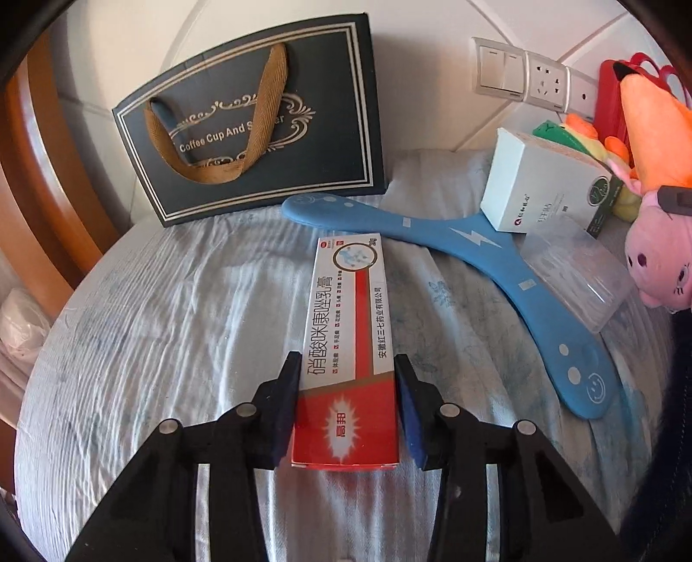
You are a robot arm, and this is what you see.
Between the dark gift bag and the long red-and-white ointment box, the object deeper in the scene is the dark gift bag.
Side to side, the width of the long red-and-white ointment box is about 3.7 centimeters.
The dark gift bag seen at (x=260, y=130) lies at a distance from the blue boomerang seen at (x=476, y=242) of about 19.1 centimeters.
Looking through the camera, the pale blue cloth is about 16.0 centimeters away.
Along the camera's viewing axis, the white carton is 14.4 centimeters out.
